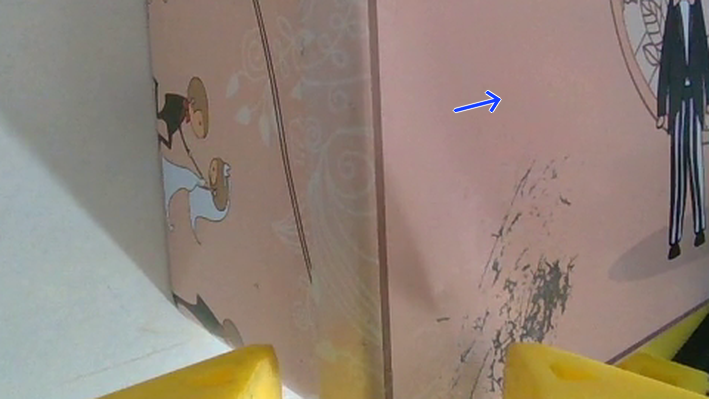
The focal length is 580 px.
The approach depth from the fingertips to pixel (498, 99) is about 19 mm.
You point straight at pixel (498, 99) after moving 17 mm right and 40 mm up.
